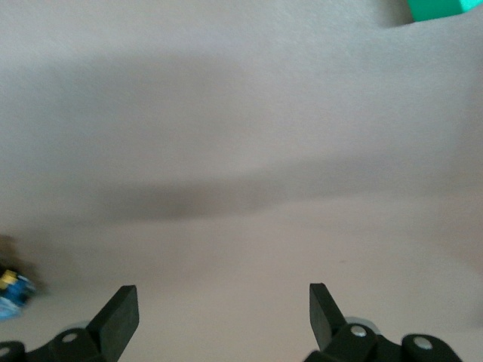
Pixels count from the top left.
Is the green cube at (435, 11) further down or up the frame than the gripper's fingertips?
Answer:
In the frame, the green cube at (435, 11) appears further up.
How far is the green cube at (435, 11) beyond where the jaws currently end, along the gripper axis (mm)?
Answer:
The gripper's remaining advance to be level with the green cube at (435, 11) is 41 mm.
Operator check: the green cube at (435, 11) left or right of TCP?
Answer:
Relative to the gripper, the green cube at (435, 11) is on the right.
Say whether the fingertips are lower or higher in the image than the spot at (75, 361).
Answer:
The fingertips are higher in the image.
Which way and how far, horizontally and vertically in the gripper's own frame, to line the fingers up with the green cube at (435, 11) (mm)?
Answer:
The alignment correction needed for the green cube at (435, 11) in the gripper's own frame is 135 mm right and 166 mm up.
